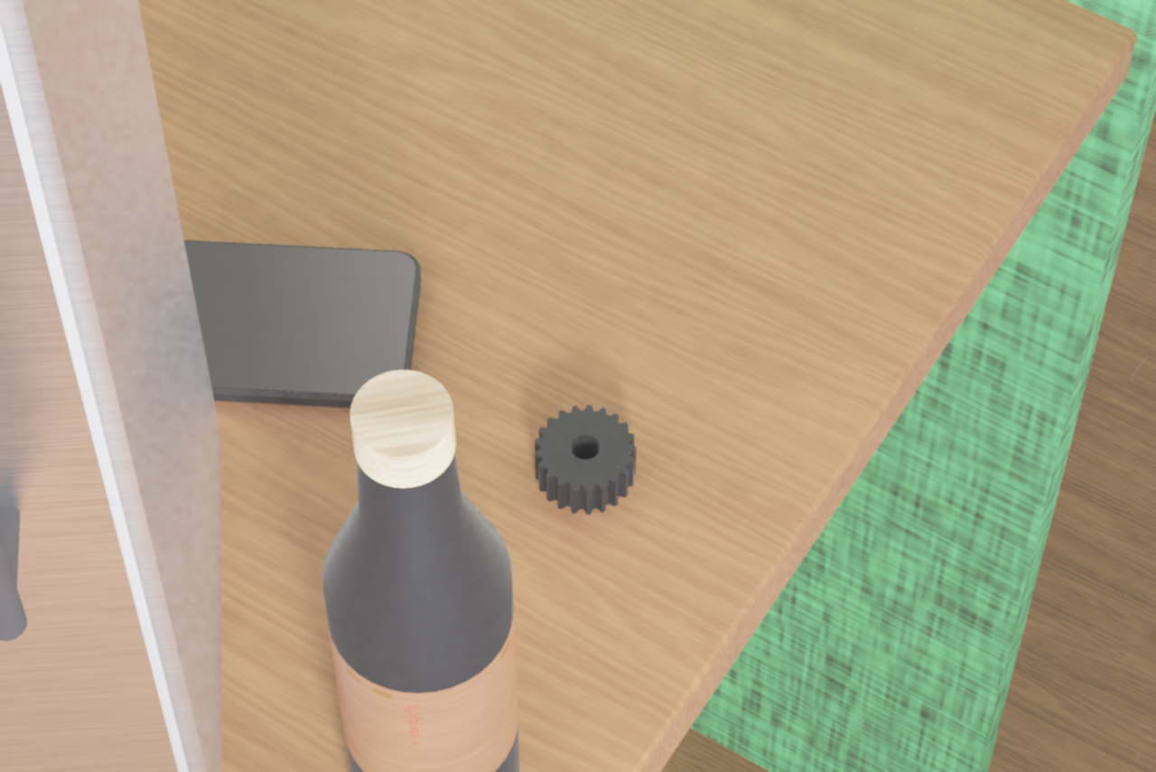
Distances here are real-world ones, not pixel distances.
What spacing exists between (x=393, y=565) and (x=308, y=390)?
0.244 metres

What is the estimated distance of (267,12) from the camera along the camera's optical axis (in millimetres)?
1239

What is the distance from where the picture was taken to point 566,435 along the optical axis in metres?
1.099

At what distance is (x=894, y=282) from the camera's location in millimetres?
1160

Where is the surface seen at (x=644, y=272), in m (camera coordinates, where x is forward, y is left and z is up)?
(1.163, -0.026, 0.045)

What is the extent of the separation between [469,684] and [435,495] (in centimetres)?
9.3

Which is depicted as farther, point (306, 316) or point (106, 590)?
point (306, 316)

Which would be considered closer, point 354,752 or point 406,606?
point 406,606

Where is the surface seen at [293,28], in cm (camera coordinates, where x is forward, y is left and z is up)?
(123.4, 12.0, 15.1)

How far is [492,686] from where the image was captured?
947mm

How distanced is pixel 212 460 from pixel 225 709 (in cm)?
9.3

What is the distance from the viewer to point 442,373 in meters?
1.136

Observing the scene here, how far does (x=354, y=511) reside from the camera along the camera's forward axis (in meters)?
0.900

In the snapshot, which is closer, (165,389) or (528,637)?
(165,389)

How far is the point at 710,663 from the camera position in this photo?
1.066 meters

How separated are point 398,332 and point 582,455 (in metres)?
0.090

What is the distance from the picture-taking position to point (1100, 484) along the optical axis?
2083 millimetres
